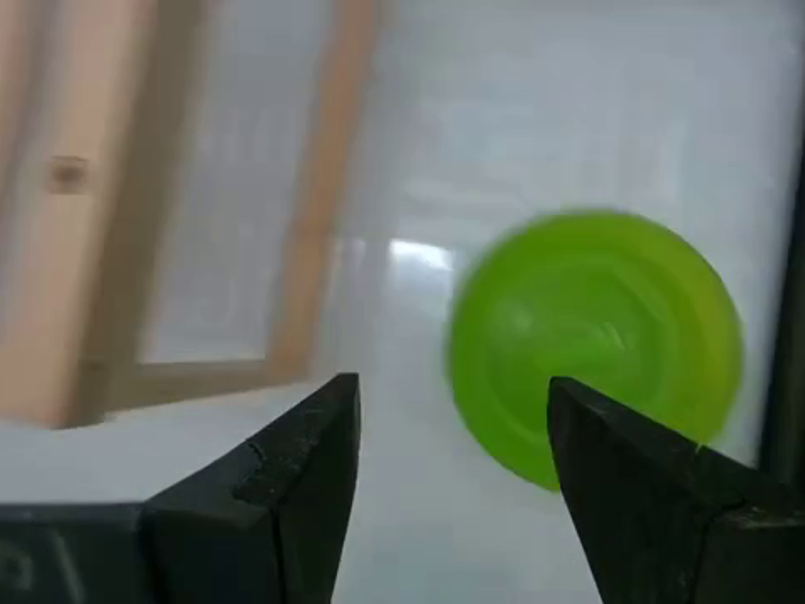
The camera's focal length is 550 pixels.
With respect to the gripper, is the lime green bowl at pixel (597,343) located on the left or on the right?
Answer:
The lime green bowl at pixel (597,343)? right.
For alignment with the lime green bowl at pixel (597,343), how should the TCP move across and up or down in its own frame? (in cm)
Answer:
It's 8.1 centimetres to the right and 5.2 centimetres down.
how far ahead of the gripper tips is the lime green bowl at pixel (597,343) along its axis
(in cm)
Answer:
14.1 centimetres.
